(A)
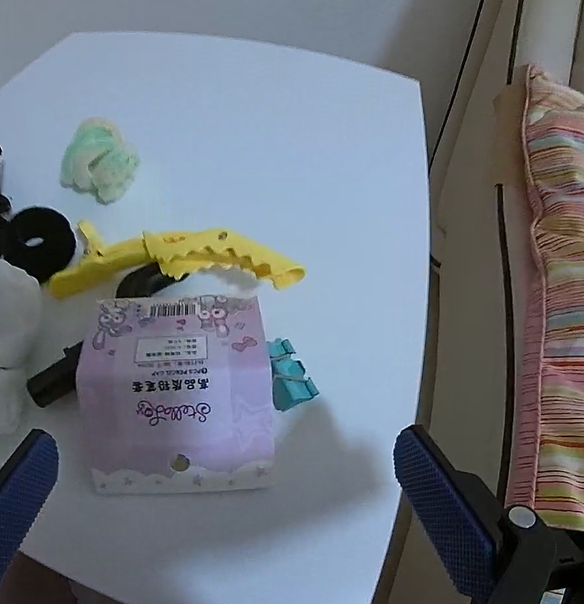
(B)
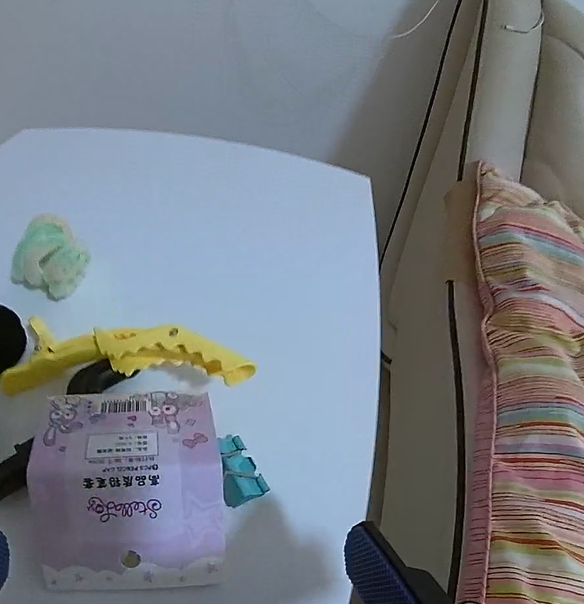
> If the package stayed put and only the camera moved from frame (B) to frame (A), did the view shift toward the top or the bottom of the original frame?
the bottom
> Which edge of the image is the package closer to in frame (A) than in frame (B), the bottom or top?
top
